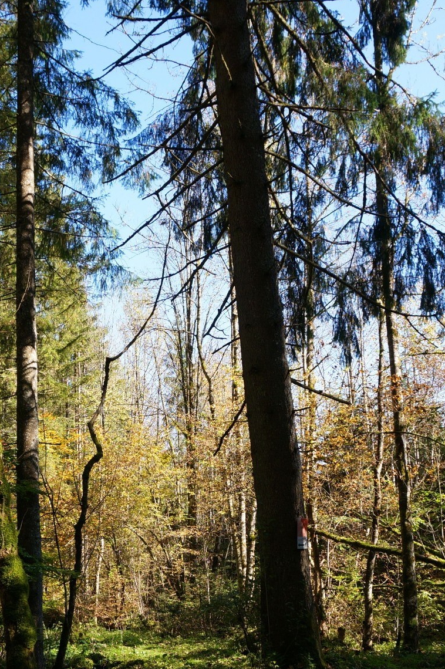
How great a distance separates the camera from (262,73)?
8.20 metres

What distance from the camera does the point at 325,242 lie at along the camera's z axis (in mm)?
8301

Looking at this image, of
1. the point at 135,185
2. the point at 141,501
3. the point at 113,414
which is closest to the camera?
the point at 135,185

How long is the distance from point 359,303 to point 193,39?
4421 millimetres

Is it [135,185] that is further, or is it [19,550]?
[135,185]

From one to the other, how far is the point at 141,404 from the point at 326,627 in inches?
597

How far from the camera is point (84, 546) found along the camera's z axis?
2073cm

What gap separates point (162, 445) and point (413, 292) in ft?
52.4

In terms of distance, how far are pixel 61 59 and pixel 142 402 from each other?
68.3 feet

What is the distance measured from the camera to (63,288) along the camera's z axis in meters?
12.7

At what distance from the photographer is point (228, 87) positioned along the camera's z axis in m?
7.42

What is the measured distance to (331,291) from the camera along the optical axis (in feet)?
27.1

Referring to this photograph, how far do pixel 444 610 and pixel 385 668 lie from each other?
655 cm

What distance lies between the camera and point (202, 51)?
29.9ft

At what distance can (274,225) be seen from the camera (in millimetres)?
8618

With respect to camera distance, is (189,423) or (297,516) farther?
(189,423)

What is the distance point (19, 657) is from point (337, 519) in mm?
8661

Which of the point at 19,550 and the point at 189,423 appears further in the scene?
the point at 189,423

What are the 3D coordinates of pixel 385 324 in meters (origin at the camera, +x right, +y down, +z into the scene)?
(3.19, -0.12, 12.76)

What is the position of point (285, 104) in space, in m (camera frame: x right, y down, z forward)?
(0.66, -2.51, 7.49)

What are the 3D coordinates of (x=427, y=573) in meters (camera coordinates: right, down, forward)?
(4.77, 5.60, 14.26)

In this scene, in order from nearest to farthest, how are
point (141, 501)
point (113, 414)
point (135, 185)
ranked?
point (135, 185) → point (141, 501) → point (113, 414)

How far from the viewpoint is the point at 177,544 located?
21.0m
